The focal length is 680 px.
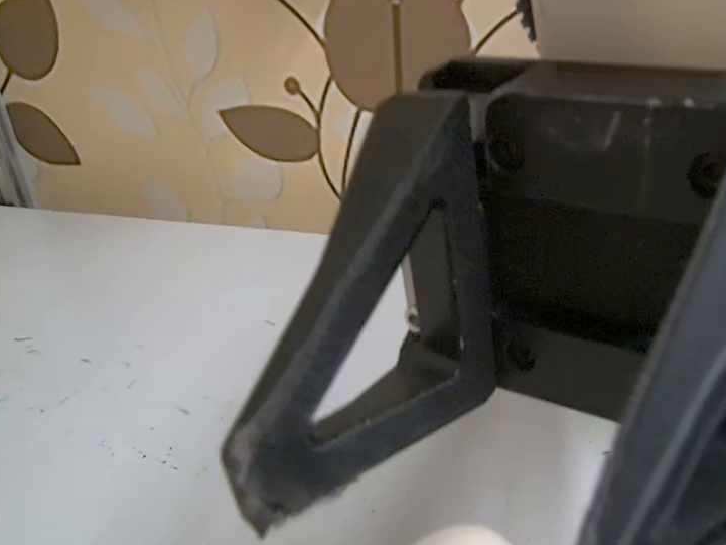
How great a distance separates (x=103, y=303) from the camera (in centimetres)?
65.4

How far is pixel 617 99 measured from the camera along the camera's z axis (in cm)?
11.6

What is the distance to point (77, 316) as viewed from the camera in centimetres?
64.0

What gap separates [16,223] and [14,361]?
268 mm

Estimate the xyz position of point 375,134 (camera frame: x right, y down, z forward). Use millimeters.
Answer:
(4, -23, 130)

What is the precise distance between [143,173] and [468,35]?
16.26 inches

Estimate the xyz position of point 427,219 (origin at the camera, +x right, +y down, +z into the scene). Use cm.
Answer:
(1.2, -0.8, 12.2)

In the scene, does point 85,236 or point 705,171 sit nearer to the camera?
point 705,171

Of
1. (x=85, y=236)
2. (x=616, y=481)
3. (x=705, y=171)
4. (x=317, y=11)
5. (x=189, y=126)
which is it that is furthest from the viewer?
(x=189, y=126)

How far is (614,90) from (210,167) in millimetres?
753

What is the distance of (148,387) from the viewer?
0.54 m

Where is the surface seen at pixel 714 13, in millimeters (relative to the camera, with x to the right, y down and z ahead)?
(62, -42, 114)

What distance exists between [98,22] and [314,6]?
0.774 ft

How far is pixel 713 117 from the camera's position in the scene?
0.347 feet

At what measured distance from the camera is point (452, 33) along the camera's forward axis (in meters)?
0.70

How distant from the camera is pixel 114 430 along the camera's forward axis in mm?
505

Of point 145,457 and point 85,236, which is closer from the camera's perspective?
point 145,457

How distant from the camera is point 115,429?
505 mm

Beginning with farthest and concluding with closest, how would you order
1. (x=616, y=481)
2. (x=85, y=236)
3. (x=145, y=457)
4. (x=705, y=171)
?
1. (x=85, y=236)
2. (x=145, y=457)
3. (x=705, y=171)
4. (x=616, y=481)

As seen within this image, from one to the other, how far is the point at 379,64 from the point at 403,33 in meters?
0.04

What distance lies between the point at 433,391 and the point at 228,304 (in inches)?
20.63

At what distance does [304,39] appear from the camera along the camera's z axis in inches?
29.30

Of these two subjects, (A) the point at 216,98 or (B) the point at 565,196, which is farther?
(A) the point at 216,98
